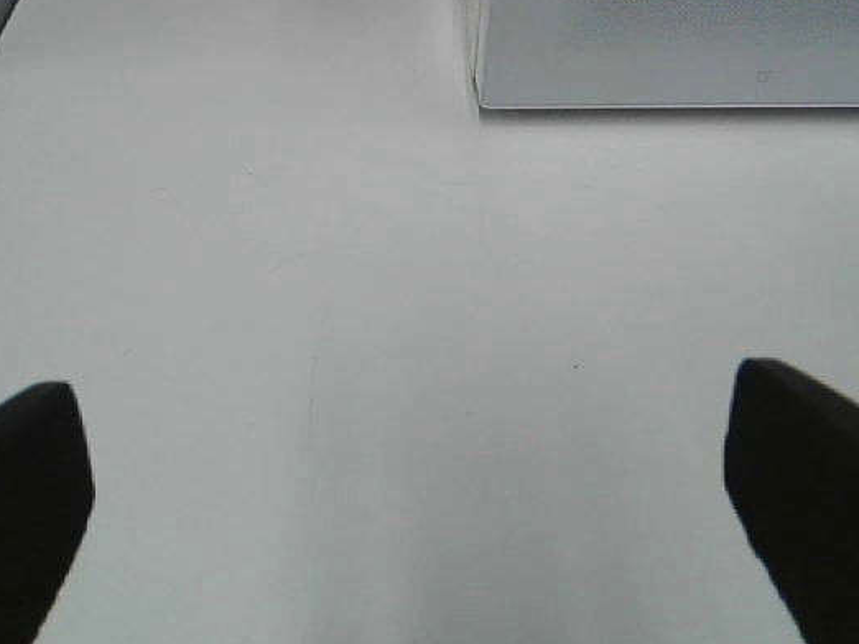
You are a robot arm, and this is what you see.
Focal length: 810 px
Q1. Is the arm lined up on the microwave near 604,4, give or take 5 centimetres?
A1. No.

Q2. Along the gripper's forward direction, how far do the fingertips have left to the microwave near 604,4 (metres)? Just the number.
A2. 0.392

